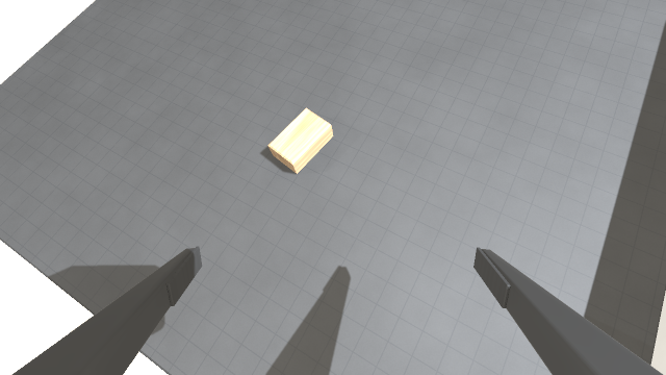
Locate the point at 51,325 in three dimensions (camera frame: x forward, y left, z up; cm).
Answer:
(101.8, 88.0, -43.1)

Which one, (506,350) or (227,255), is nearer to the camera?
(506,350)

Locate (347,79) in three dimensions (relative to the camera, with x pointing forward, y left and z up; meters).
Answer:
(0.287, -0.012, 0.095)

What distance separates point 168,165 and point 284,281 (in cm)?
14.0

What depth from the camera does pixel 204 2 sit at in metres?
0.347

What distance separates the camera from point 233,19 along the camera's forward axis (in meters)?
0.332

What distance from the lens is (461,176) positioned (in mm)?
240

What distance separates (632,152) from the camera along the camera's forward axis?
0.770 ft

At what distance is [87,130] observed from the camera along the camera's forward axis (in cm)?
29.2

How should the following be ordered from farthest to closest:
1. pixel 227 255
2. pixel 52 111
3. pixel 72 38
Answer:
pixel 72 38
pixel 52 111
pixel 227 255

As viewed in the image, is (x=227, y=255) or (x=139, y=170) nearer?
(x=227, y=255)

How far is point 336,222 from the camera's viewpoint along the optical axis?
235 mm

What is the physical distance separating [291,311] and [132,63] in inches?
11.29

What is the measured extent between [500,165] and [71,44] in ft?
1.413

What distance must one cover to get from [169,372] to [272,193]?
0.437 ft

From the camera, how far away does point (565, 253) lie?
0.212 metres

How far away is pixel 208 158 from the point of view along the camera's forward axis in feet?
0.877

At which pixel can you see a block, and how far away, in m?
[301,140], 0.245 m
